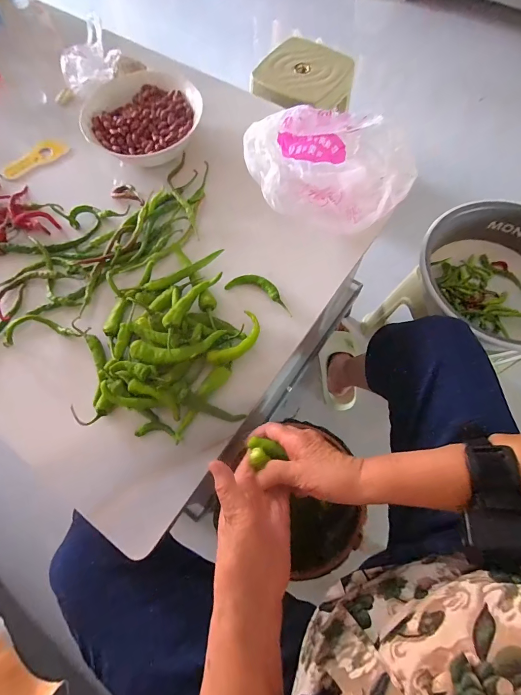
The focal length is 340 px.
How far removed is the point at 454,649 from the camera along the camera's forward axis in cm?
22.0

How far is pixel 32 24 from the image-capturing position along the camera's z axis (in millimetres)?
825

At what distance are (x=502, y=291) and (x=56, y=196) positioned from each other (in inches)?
36.28

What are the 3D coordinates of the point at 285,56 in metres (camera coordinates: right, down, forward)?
(0.075, -0.865, 1.031)

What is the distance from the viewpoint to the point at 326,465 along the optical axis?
0.333 m

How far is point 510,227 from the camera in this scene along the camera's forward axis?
71.6 centimetres

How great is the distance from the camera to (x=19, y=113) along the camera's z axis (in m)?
0.859

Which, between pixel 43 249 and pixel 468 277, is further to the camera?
pixel 468 277

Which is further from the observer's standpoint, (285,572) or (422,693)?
(285,572)

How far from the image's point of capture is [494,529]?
29.0 cm

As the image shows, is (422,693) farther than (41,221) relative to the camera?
No

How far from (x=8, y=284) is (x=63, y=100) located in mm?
428

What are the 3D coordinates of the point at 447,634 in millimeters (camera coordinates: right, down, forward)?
(124, 190, 228)

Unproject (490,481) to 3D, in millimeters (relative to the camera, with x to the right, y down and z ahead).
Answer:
(197, 115, 296)

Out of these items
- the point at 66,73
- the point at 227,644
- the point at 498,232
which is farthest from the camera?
the point at 498,232

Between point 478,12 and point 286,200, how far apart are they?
1.972 m

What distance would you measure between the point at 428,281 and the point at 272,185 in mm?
333

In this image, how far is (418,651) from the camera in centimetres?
23.0

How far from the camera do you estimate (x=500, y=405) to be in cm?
46.7

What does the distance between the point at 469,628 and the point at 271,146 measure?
56.2cm

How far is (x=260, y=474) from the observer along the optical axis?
0.354 metres

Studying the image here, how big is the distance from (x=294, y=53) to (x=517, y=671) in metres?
1.343

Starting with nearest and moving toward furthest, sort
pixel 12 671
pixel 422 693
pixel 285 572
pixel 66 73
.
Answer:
1. pixel 422 693
2. pixel 285 572
3. pixel 12 671
4. pixel 66 73
